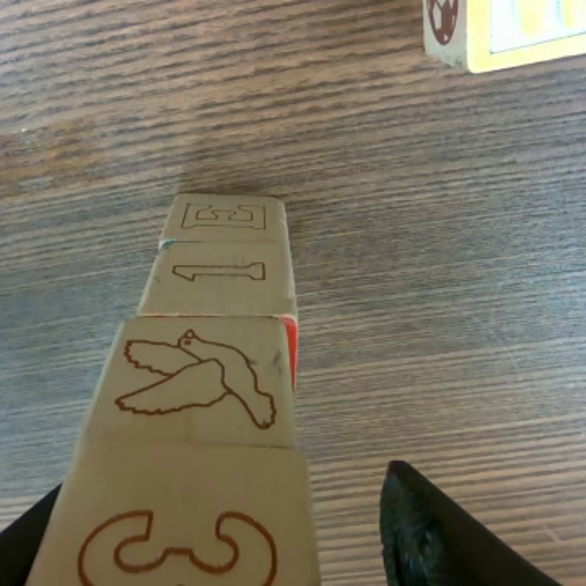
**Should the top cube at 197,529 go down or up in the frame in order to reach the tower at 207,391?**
up

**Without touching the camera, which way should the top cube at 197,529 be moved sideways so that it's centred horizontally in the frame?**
right

